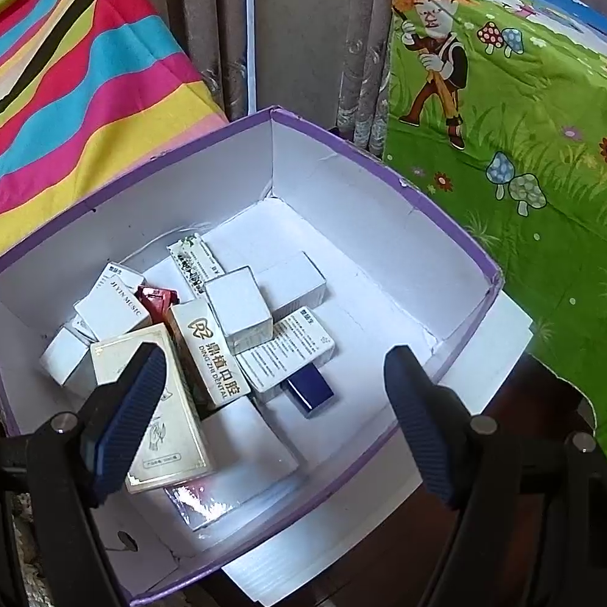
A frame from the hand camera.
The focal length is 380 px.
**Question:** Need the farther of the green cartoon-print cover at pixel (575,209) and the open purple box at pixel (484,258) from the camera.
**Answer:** The green cartoon-print cover.

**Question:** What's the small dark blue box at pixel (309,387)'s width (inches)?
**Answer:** Approx. 1.0 inches.

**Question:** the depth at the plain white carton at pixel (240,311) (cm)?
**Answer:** Approx. 23.5 centimetres.

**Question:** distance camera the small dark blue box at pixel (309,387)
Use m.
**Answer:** Approx. 0.237 metres.

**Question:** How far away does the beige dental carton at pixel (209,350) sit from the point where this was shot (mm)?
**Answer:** Approx. 251 millimetres.

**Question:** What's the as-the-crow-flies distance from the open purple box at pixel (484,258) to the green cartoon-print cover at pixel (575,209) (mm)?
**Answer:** Approx. 258 millimetres.

